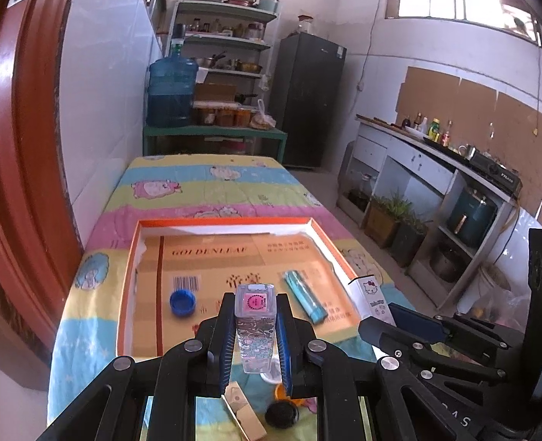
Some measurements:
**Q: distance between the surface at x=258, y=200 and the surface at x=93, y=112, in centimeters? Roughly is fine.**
40 cm

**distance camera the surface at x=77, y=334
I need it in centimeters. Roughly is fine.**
17 cm

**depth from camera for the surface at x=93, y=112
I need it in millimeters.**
311 mm

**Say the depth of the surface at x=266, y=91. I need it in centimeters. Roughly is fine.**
213 cm

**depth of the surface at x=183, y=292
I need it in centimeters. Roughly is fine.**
25 cm

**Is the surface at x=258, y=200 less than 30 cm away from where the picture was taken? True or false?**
False

